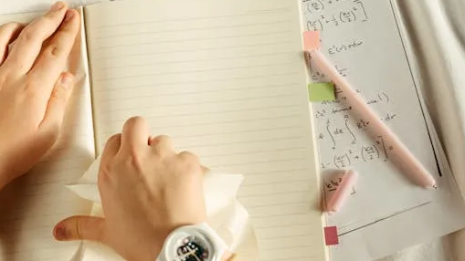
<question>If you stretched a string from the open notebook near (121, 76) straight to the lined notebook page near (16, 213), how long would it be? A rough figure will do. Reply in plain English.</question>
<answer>Close to 5 in.</answer>
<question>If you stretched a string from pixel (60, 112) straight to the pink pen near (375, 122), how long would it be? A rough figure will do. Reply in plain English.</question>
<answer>Close to 10 in.</answer>
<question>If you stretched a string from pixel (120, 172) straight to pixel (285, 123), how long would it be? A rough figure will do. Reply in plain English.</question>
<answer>Close to 6 in.</answer>
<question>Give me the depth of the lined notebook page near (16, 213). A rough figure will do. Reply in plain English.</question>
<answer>Approximately 29 in.</answer>
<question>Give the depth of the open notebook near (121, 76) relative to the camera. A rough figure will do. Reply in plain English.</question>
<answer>Depth: 30 in.</answer>
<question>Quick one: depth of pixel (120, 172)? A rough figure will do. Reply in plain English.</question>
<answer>28 in or so.</answer>
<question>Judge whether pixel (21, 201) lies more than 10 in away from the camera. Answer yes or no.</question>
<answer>yes</answer>
